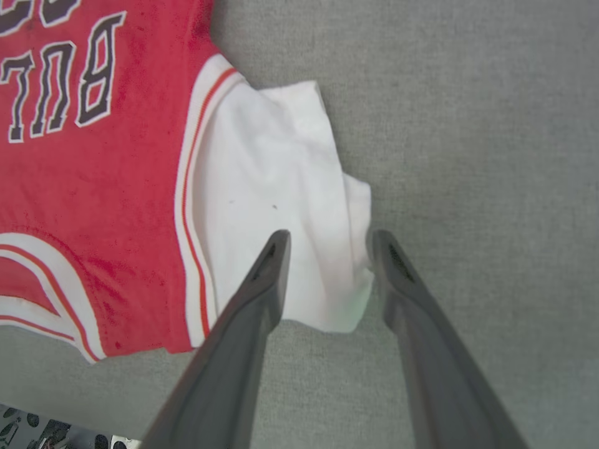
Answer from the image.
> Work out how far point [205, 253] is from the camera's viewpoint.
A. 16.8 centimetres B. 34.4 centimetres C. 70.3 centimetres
A
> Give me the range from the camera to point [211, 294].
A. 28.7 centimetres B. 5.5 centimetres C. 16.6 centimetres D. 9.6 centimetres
C
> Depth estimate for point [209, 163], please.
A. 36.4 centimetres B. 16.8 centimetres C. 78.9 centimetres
B
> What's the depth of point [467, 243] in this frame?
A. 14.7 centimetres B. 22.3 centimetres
A
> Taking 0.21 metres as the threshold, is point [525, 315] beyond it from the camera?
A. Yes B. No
B
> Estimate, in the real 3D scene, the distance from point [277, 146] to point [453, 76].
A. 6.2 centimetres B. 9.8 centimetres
B
